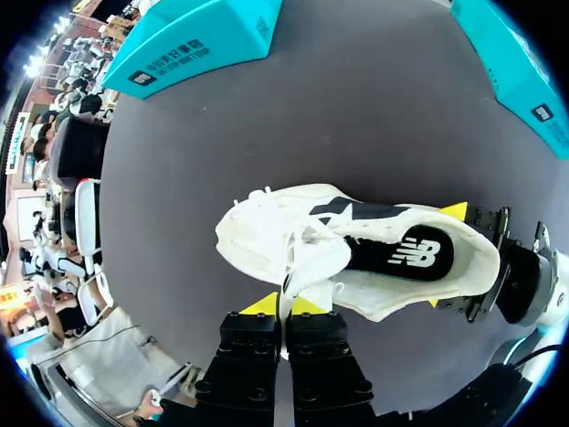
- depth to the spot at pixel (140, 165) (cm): 33
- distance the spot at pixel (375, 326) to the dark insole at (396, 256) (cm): 12
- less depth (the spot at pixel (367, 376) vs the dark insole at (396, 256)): dark insole at (396, 256)
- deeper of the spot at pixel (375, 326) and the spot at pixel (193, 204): spot at pixel (193, 204)
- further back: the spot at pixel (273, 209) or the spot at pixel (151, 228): spot at pixel (151, 228)
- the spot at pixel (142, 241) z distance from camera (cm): 34
